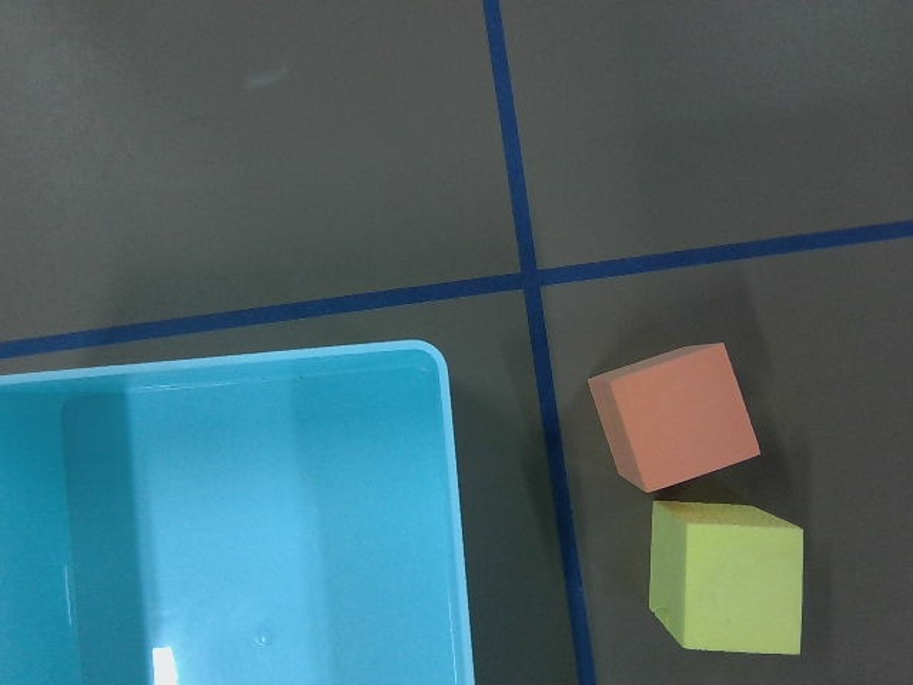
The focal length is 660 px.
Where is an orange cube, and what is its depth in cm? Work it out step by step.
Pixel: (674, 414)
Edge pixels: (608, 439), (741, 394)
Apparent size = sqrt((741 - 608)^2 + (439 - 394)^2) = 140 px
Actual size: about 7.5 cm
Distance from the camera = focal length * actual size / apparent size = 660 * 7.5 / 140 = 35.4 cm
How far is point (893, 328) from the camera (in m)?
0.401
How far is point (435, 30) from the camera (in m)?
0.403
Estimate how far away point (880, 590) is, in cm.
39.7
